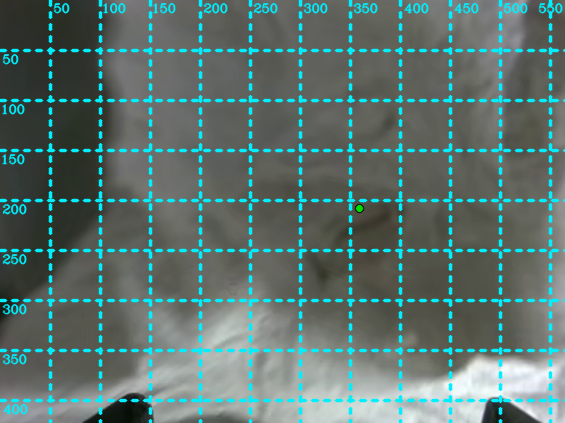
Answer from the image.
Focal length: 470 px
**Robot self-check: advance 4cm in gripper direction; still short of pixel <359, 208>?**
no

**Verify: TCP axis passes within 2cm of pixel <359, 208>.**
no

